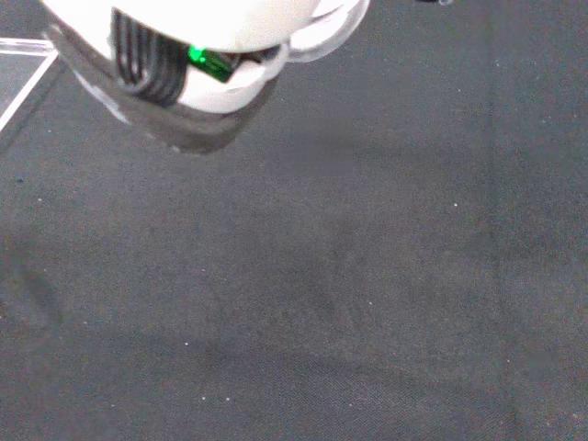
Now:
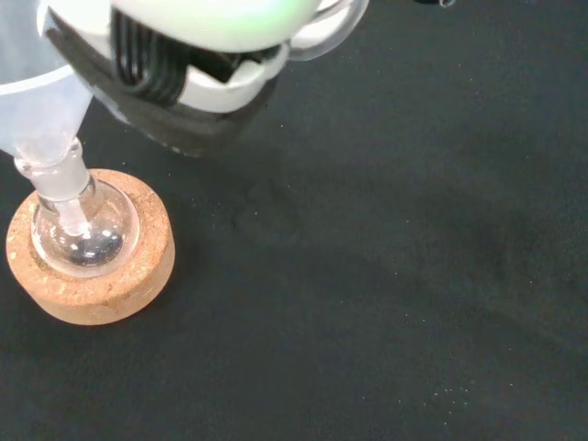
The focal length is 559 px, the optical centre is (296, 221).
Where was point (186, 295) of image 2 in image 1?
out of view
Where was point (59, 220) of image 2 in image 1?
out of view
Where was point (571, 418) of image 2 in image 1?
out of view
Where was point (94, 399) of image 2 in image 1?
out of view
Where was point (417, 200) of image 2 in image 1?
[212, 245]
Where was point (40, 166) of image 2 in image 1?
out of view
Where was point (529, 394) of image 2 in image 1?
out of view
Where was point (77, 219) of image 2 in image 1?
out of view
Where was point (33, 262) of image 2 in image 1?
out of view
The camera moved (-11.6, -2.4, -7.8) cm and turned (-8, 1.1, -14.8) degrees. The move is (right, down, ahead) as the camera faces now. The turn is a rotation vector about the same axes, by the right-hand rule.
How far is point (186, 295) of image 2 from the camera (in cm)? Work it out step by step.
In image 1: out of view, so can't triangulate
Estimated depth ≈ 30.1 cm
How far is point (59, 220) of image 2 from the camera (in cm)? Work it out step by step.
In image 1: out of view, so can't triangulate
Estimated depth ≈ 25.9 cm
